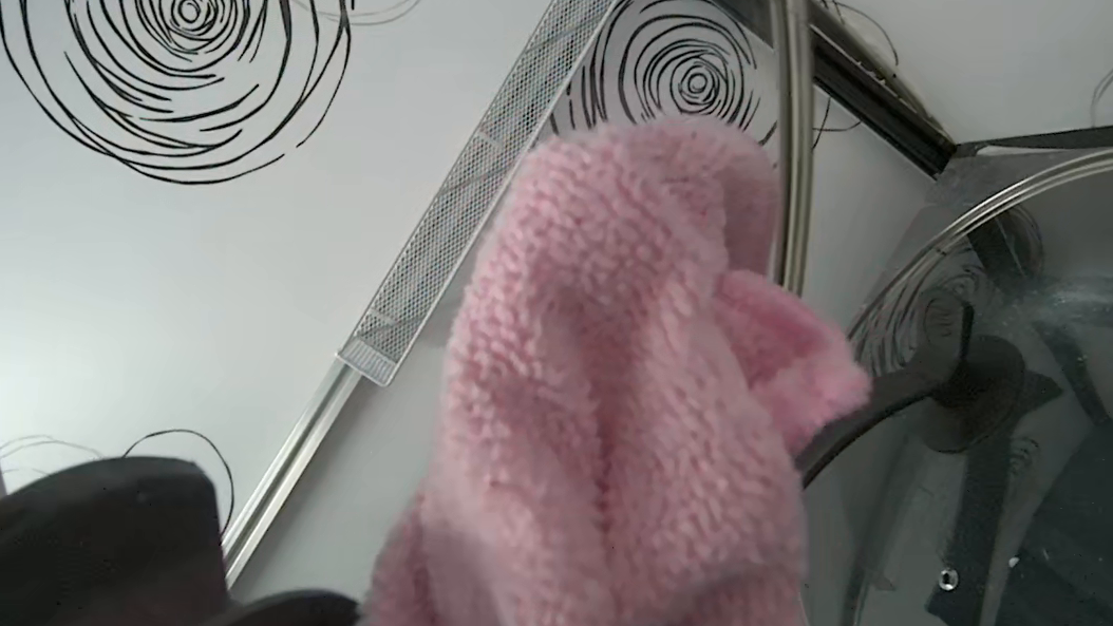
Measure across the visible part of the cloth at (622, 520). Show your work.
Real size ≈ 4.9 cm
Endpoints: (413, 500), (804, 538)
Apparent size = √((804 - 413)² + (538 - 500)²) = 393 px
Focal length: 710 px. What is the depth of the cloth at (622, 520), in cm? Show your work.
Distance from the camera = focal length × real size / apparent size = 710 × 4.9 / 393 = 8.9 cm
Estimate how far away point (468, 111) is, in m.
0.69
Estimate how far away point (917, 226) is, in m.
0.68
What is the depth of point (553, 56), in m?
0.65
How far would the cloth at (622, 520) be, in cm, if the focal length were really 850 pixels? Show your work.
Distance from the camera = focal length × real size / apparent size = 850 × 4.9 / 393 = 10.6 cm
